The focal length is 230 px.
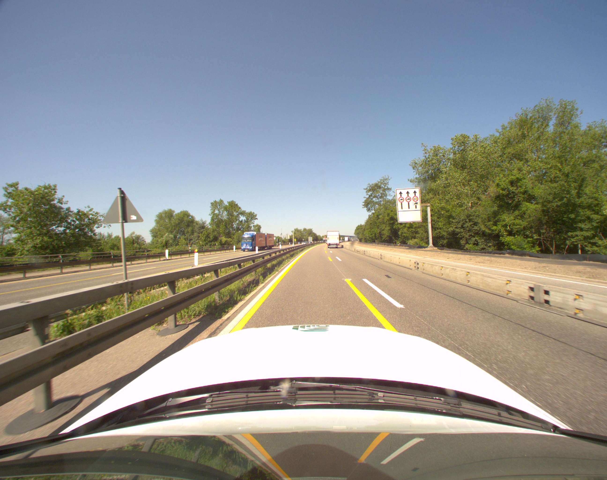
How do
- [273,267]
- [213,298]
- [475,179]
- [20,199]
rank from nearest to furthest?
[213,298], [273,267], [20,199], [475,179]

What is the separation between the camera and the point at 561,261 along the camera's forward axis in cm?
1134

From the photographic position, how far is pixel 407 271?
11.1m

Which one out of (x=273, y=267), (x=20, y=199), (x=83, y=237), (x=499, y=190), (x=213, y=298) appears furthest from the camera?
(x=83, y=237)

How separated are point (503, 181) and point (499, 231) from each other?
3.88 metres

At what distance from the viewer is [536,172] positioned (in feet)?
116

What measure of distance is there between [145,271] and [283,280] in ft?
46.0

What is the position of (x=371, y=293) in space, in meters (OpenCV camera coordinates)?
(1.85, 1.57, 6.64)

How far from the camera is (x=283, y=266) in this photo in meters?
14.0

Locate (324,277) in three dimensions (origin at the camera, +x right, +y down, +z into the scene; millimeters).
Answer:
(740, 1623, 9723)

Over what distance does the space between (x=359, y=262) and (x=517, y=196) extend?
12891mm

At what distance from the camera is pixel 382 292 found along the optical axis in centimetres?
655

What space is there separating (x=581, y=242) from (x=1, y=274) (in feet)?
112

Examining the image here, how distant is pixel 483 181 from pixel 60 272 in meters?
44.1

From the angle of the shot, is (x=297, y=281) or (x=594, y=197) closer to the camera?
(x=297, y=281)

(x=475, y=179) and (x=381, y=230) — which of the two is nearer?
(x=475, y=179)

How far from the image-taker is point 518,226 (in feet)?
55.2

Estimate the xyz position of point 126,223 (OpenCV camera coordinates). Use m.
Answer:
(-4.07, -0.35, 5.10)

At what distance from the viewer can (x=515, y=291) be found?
553 cm

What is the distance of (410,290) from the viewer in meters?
6.87

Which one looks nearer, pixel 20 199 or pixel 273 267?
pixel 273 267

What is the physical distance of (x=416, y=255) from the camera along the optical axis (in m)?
21.6

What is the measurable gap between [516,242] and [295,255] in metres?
18.4
